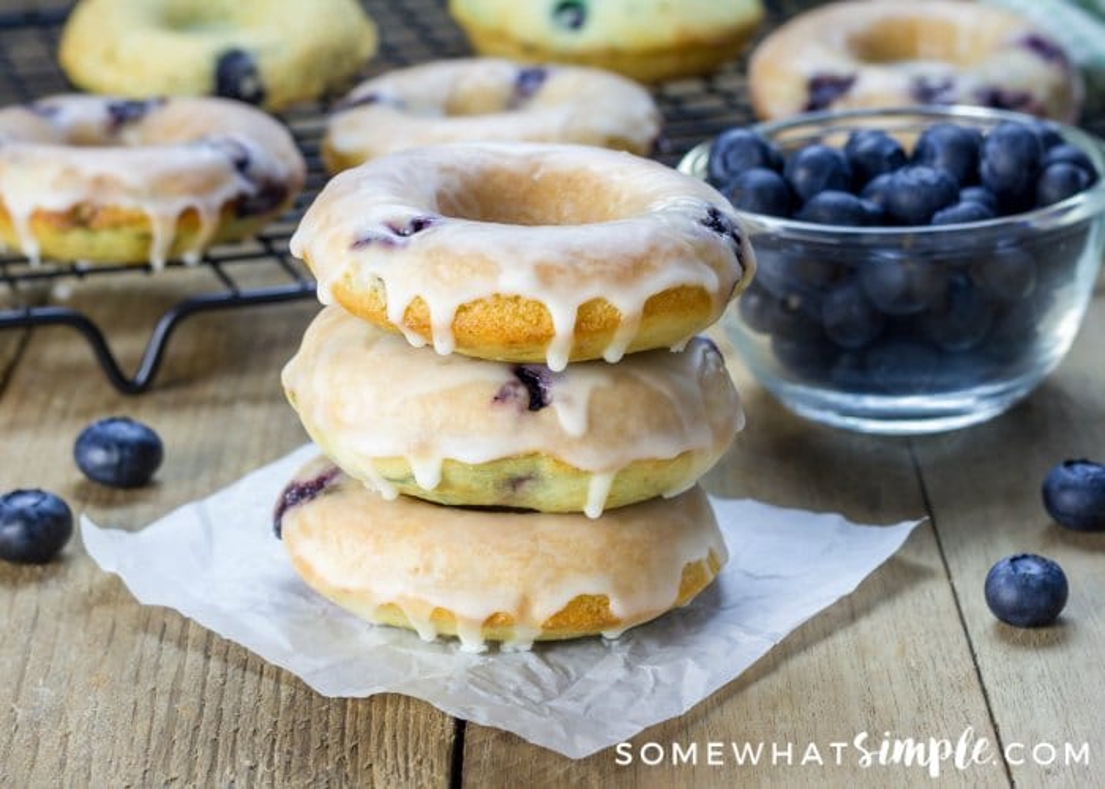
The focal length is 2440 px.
Please tell me the depth of the blueberry cluster at (x=900, y=175) as seen from the camera. [inches]
19.6 in
Please tell me the depth of the white parchment paper at (x=498, y=687) as seen from the camera. [inches]
16.4 in
Please tell me the depth of the stack of donuts at (x=512, y=388) as seen from the camera. [inches]
16.3 in
Please tell me the depth of the glazed donut at (x=524, y=251) as seen from the camera. [inches]
15.9 in
Please tell me the depth of the spot at (x=123, y=163) as seen from the camera. [inches]
21.1 in
Please tell me the depth of the spot at (x=782, y=433) as seen from the camera. [inches]
20.5 in
